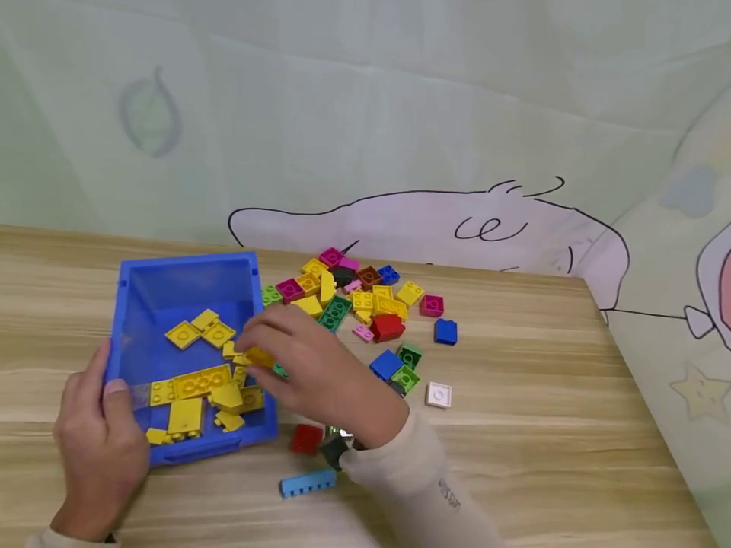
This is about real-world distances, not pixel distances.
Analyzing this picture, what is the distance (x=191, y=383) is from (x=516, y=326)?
1.616ft

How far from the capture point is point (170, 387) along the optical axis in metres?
0.439

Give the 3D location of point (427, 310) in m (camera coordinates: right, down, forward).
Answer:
(0.100, 0.065, 0.598)

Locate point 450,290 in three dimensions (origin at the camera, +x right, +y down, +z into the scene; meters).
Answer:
(0.147, 0.032, 0.643)

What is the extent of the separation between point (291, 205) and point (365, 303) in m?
0.194

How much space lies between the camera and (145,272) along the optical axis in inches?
18.61

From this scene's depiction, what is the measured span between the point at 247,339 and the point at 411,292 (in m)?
0.330

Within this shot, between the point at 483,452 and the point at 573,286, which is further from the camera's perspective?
the point at 573,286

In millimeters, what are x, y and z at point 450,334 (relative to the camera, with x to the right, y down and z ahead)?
(131, 103, 575)

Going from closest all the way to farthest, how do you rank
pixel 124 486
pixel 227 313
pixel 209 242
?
1. pixel 124 486
2. pixel 227 313
3. pixel 209 242

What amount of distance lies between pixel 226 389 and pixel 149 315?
0.161 metres

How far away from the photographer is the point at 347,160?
48.3cm

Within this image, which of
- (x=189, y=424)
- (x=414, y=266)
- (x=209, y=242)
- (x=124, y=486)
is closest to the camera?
(x=124, y=486)

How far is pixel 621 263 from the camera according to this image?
2.098ft

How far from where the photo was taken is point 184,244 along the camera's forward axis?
57.1 centimetres

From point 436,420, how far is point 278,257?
14.31 inches

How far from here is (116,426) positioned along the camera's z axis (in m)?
0.320

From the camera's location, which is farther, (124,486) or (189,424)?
(189,424)

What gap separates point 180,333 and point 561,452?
53.4 centimetres

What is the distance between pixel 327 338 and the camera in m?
0.309

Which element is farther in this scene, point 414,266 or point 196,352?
point 414,266

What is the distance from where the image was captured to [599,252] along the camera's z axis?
671 millimetres

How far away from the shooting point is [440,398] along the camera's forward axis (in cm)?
50.8
